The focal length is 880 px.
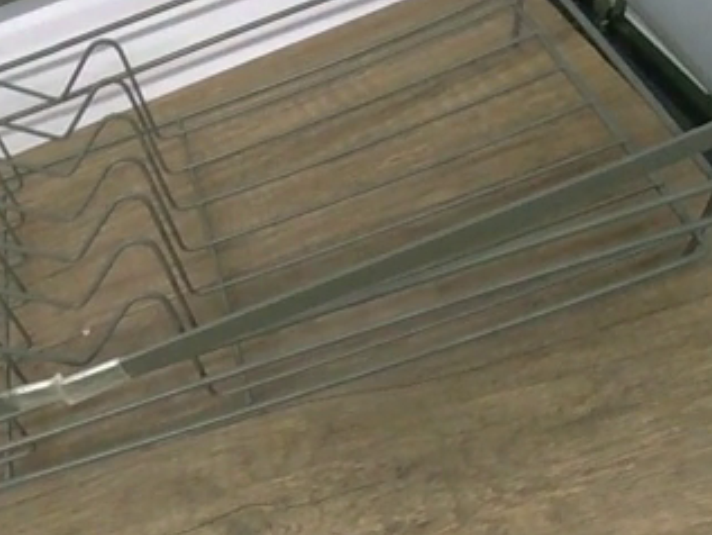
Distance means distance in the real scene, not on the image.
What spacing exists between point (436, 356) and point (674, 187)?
137 millimetres

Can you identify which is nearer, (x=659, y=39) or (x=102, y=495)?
(x=102, y=495)

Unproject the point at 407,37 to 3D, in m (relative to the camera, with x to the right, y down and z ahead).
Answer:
(0.029, -0.135, 0.533)

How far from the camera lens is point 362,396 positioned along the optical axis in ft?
1.24

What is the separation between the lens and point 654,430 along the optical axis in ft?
1.14

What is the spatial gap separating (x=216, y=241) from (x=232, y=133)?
0.09 m

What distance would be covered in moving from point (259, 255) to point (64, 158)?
0.16 metres

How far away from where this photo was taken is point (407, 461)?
1.163ft

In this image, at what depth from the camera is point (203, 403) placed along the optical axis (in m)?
0.39

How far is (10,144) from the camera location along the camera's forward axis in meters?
0.53

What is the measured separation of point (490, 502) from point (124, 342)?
189mm

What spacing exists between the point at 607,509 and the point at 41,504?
0.23m

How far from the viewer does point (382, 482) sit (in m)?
0.35

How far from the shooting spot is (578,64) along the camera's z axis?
0.49 metres

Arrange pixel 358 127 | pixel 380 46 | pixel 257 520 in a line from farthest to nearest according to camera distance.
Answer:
pixel 380 46
pixel 358 127
pixel 257 520

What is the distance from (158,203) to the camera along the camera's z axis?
473 mm

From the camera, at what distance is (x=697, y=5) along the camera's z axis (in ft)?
1.69

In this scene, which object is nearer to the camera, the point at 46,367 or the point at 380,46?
the point at 46,367

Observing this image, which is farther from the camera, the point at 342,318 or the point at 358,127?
the point at 358,127

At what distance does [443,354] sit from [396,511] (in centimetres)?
7.5

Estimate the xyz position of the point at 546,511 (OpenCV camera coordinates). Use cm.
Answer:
(6.9, 9.0, 33.4)

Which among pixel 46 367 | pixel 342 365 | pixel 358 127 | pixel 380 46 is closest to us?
pixel 342 365

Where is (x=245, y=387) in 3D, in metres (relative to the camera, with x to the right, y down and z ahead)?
(-0.050, 0.054, 0.388)
